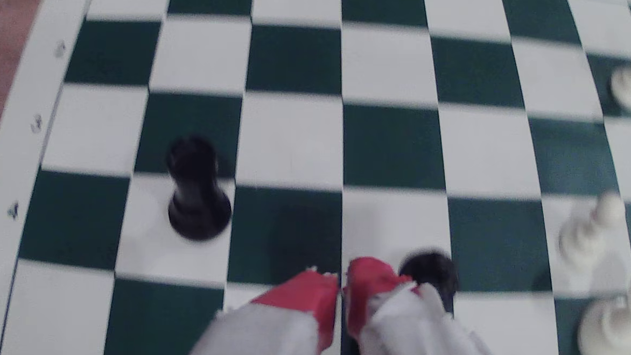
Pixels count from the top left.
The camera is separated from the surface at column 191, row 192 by twenty centimetres.
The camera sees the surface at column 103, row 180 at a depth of twenty-three centimetres.
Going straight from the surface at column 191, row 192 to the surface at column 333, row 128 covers seven centimetres.
